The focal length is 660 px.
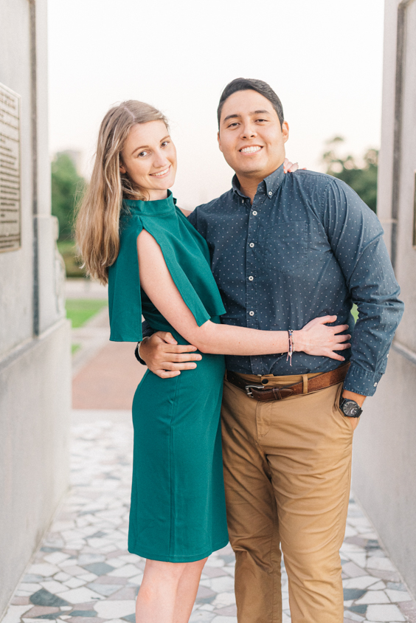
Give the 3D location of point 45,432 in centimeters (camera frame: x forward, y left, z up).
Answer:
(450, 111, -83)

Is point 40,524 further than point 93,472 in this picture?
No

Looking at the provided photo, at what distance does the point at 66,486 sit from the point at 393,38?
4050 millimetres

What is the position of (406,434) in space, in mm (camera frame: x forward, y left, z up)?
(3839, -1148, -712)

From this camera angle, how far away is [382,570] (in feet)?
13.1

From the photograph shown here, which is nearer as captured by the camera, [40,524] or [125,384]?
[40,524]

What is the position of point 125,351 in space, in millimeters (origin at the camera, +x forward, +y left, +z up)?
(12987, 1631, -790)

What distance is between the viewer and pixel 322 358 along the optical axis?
263 cm

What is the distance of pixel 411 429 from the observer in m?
3.72

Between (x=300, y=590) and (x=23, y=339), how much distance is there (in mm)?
2383

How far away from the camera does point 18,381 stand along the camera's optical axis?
3777mm

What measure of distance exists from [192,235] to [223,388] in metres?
0.67

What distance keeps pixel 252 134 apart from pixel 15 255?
1886mm

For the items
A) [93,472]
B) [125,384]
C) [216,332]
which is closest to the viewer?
[216,332]

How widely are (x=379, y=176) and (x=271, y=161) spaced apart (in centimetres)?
222

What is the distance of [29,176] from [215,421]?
95.1 inches

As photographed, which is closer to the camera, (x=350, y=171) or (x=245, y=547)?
(x=245, y=547)

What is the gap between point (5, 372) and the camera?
348 centimetres

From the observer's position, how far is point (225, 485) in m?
2.87

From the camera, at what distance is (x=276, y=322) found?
2623 millimetres

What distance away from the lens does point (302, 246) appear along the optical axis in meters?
2.58

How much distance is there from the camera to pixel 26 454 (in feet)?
13.1

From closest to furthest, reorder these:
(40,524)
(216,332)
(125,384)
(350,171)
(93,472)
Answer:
1. (216,332)
2. (40,524)
3. (93,472)
4. (125,384)
5. (350,171)
